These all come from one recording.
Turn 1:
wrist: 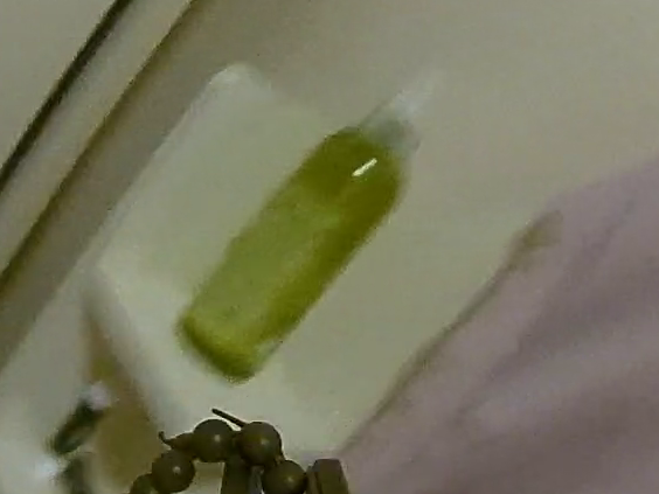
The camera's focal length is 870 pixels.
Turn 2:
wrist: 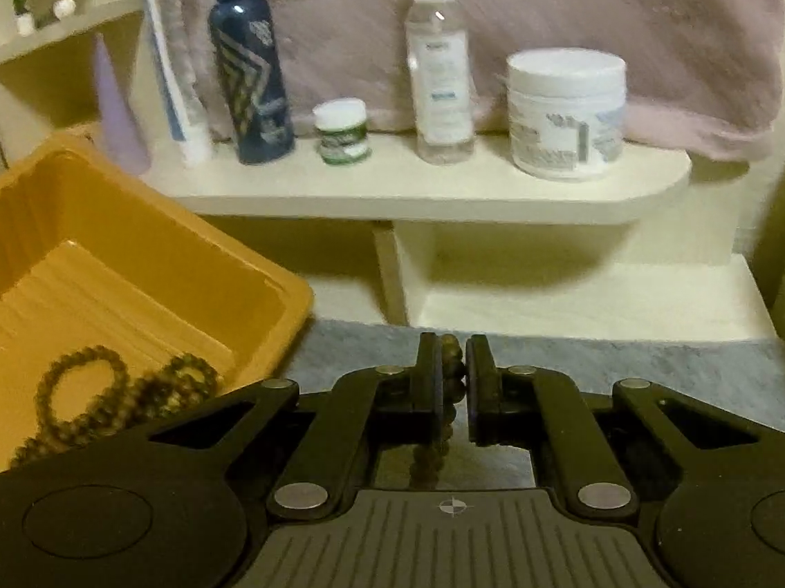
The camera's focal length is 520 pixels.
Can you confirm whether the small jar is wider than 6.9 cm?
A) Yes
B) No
B
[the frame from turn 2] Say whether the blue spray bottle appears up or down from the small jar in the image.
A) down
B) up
B
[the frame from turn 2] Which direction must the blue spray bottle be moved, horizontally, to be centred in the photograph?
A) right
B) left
A
